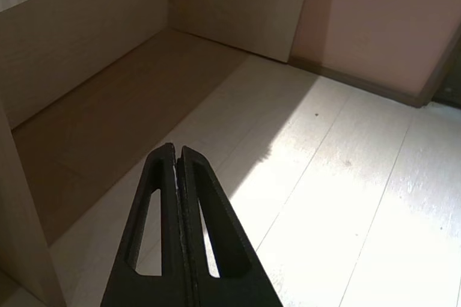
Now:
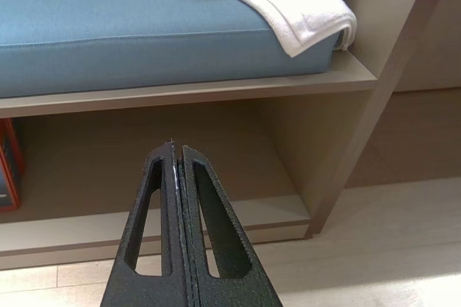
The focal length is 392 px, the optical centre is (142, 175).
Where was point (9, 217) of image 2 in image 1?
out of view
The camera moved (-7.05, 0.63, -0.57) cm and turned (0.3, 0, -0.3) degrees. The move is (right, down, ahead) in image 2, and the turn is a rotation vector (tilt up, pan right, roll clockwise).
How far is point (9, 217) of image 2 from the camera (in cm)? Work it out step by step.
Match in image 1: out of view, so can't triangulate
Depth ≈ 85.6 cm
